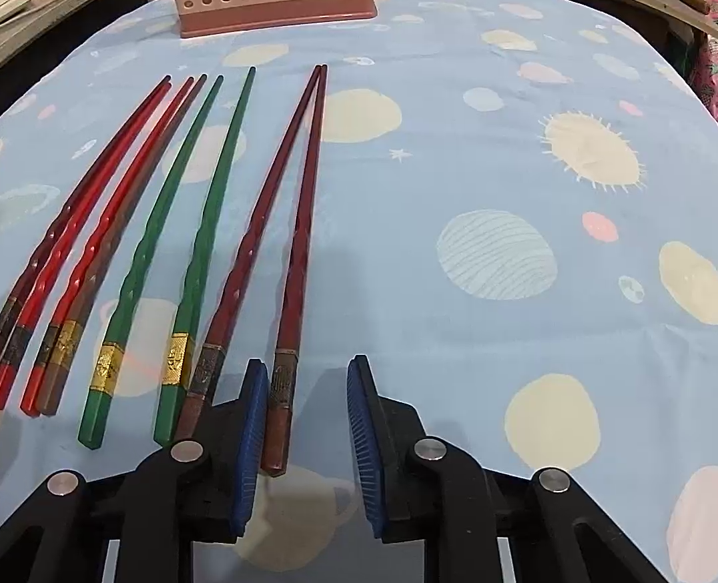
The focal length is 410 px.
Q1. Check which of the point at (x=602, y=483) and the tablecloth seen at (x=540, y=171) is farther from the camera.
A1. The tablecloth seen at (x=540, y=171) is the farther one.

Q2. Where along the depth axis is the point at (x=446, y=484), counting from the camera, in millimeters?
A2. About 70 millimeters.

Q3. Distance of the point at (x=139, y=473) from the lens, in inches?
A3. Maybe 2.6 inches.

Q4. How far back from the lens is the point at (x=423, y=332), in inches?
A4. Looks like 5.5 inches.

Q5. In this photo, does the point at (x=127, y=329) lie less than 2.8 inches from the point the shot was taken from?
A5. nope

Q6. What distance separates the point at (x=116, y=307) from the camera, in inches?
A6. Roughly 5.7 inches from the viewpoint.

